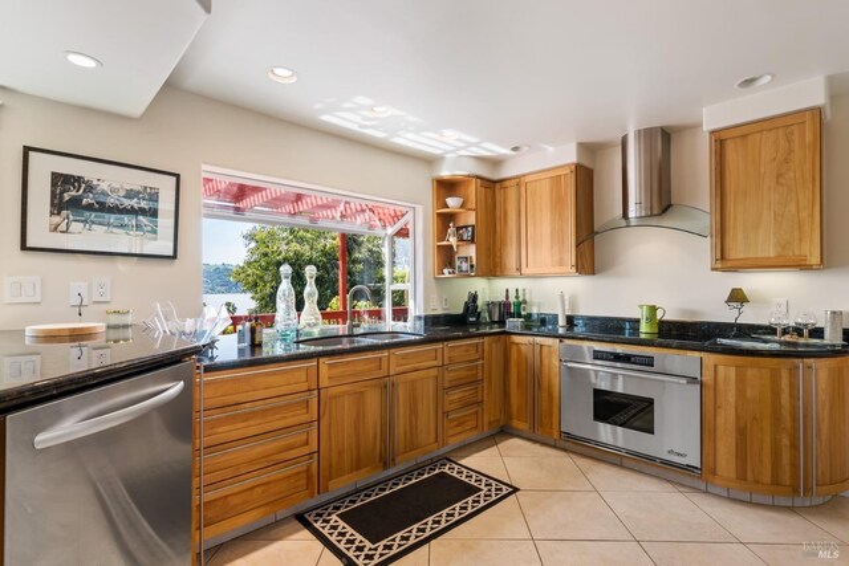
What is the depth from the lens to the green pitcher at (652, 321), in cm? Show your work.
Edges: (652, 304), (652, 334)
Real size across the line of sight ≈ 23.4 cm
Size in pixels = 334 − 304 = 30 px
Focal length ≈ 390 px
Depth = focal length × real size / size in pixels = 390 × 23.4 / 30 = 304.2 cm
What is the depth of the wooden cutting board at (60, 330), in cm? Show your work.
Edges: (24, 332), (105, 328)
Real size across the line of sight ≈ 32.6 cm
Size in pixels = √((105 − 24)² + (332 − 328)²) = 81 px
Depth = focal length × real size / size in pixels = 390 × 32.6 / 81 = 157.0 cm
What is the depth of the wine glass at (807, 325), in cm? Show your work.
Edges: (805, 312), (805, 339)
Real size across the line of sight ≈ 16.8 cm
Size in pixels = 339 − 312 = 27 px
Depth = focal length × real size / size in pixels = 390 × 16.8 / 27 = 242.7 cm
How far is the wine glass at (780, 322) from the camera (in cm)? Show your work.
Edges: (779, 310), (779, 338)
Real size across the line of sight ≈ 17.5 cm
Size in pixels = 338 − 310 = 28 px
Depth = focal length × real size / size in pixels = 390 × 17.5 / 28 = 243.8 cm
